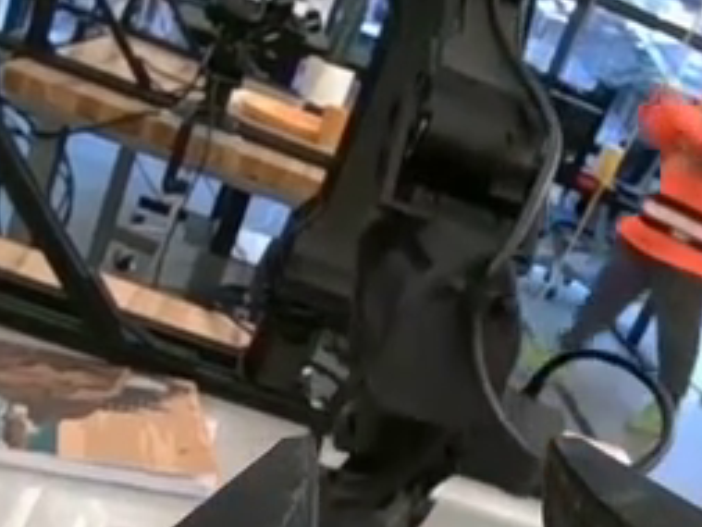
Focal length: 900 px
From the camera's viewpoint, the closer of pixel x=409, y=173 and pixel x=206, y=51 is pixel x=409, y=173.
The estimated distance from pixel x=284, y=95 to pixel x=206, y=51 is 0.4 meters.
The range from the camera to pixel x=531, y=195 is 0.4 meters.
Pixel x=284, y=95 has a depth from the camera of 2.1 meters.
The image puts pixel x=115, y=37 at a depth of 1.9 meters.
